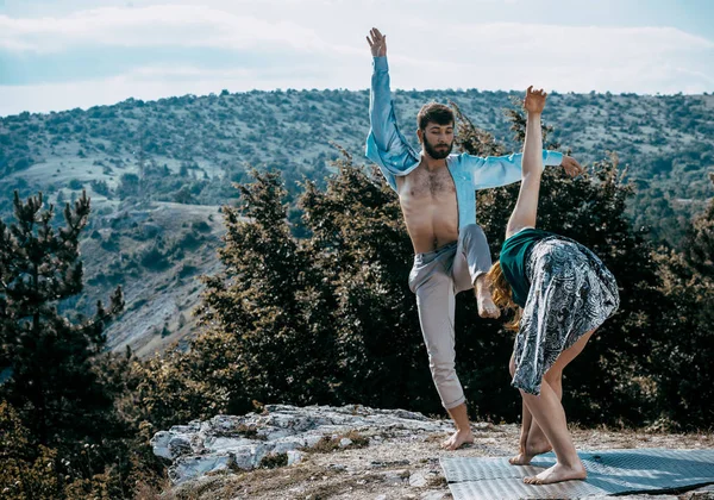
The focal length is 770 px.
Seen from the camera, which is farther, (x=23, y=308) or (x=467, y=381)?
(x=23, y=308)

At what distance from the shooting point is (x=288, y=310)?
2023 cm

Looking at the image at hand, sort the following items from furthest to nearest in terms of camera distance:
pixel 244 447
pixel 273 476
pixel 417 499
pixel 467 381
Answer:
1. pixel 467 381
2. pixel 244 447
3. pixel 273 476
4. pixel 417 499

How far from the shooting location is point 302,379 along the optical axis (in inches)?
731

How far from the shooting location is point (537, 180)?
472 centimetres

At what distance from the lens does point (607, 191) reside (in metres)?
20.2

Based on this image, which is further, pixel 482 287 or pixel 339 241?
pixel 339 241

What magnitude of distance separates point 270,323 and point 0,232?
898cm

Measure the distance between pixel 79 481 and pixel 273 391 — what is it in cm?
964

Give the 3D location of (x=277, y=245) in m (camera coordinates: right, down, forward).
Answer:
(-2.17, -0.11, 21.17)

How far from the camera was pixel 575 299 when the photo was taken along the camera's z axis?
406cm

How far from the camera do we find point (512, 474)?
15.4 ft

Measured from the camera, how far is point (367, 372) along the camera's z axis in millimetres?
17781

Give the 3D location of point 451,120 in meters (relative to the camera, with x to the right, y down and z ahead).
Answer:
(0.71, -0.97, 5.80)

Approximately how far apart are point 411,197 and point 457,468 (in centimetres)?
207

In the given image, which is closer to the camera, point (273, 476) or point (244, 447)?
point (273, 476)

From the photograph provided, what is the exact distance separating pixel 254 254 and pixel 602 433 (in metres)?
15.4

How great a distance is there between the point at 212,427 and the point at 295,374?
10234 mm

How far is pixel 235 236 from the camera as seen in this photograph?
23.1 m

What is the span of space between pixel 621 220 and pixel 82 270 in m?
15.7

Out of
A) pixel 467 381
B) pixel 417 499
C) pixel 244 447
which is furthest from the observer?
pixel 467 381

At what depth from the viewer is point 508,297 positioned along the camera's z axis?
4.73 m

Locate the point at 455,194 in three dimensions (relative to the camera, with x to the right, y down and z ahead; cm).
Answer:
(75, -42, 592)
